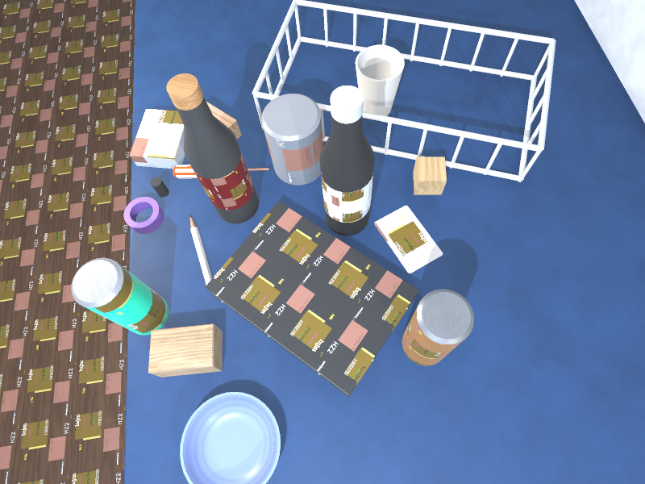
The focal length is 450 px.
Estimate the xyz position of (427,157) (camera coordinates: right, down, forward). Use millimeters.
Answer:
(142, -113, 601)

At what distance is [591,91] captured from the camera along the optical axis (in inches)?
26.68

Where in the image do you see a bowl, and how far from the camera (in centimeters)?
(230,441), 50.1 centimeters

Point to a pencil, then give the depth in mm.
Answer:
(200, 252), 593 mm

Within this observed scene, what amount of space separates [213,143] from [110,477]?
1309 mm

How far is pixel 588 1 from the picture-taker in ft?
2.372

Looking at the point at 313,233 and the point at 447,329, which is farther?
the point at 313,233

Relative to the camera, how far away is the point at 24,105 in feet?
6.493

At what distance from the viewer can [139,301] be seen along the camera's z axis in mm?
487

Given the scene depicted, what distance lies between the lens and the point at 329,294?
1.774 feet

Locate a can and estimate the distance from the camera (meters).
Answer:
[294,137], 0.539 meters

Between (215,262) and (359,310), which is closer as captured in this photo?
(359,310)

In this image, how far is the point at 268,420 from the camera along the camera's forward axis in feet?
1.625

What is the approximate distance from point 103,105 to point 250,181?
1711mm

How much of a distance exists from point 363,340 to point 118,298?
0.267m

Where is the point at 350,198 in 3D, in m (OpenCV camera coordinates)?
(0.032, -0.049, 0.509)

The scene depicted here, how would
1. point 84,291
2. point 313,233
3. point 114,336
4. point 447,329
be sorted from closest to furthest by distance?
point 447,329, point 84,291, point 313,233, point 114,336

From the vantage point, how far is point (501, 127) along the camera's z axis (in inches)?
25.98

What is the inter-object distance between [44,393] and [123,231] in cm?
60.1

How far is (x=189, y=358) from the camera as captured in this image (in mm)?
505
